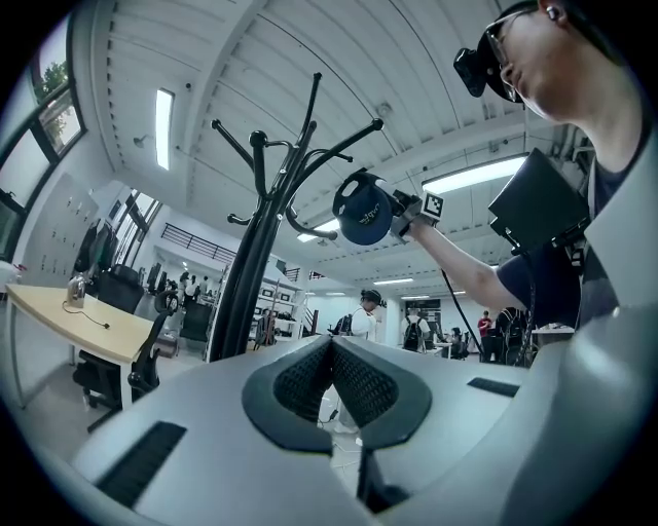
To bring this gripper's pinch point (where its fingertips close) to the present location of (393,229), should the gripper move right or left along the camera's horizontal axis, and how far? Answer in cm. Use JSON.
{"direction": "right", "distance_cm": 15.9}

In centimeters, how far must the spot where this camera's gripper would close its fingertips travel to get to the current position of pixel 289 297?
379.8

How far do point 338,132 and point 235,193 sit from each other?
6.366ft

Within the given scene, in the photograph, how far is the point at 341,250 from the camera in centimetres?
380.7

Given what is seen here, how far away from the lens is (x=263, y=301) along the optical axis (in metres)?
3.19

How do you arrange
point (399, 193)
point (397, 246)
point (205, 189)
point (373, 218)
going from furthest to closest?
1. point (397, 246)
2. point (205, 189)
3. point (373, 218)
4. point (399, 193)

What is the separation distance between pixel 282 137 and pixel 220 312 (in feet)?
6.30

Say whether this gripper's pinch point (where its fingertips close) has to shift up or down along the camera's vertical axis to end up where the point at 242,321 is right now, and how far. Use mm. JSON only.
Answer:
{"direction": "down", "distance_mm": 26}

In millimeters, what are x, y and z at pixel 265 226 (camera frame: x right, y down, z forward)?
(-100, -54, 232)

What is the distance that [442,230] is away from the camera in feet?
8.14

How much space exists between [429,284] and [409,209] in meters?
5.45

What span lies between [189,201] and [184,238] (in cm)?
511.0

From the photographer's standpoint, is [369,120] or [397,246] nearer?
[369,120]

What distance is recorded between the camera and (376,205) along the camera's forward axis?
408 mm

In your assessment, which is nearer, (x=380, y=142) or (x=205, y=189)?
(x=380, y=142)

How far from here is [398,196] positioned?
1.205 ft

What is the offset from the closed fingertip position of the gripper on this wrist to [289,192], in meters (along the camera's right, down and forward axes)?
(-0.078, -0.174, 0.147)

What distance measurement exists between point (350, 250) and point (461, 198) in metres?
2.52

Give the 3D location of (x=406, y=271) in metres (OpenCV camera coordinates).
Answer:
(2.414, 0.342, 4.551)

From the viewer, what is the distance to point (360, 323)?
1.46 m

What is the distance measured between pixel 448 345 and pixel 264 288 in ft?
16.45

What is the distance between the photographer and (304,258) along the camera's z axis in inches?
173.02

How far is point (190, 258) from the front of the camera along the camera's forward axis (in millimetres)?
5784

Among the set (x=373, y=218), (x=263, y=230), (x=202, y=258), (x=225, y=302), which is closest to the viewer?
(x=225, y=302)

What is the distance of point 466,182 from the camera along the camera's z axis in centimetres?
114.9

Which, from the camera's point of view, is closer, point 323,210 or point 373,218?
point 373,218

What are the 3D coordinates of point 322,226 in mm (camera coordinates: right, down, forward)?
(-105, -522, 2318)
